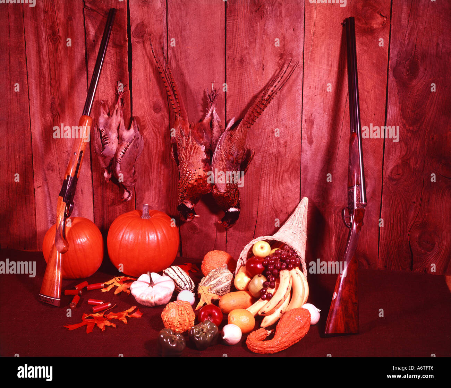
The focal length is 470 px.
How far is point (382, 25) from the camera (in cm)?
171.0
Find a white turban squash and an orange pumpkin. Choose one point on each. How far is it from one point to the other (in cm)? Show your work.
White turban squash: at (152, 289), depth ≈ 161.8 cm
Orange pumpkin: at (142, 241), depth ≈ 175.8 cm
Difference across the image ≈ 16.2 cm
Depth difference = 175.8 − 161.8 = 14.0 cm
Total distance = √(difference across the image² + depth difference²) = √(16.2² + 14.0²) = 21.4 cm
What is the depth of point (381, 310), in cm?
161.6
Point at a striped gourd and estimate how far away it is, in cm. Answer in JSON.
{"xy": [218, 281], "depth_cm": 164.0}
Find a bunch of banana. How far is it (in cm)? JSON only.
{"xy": [282, 297], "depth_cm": 150.0}
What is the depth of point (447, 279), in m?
1.80
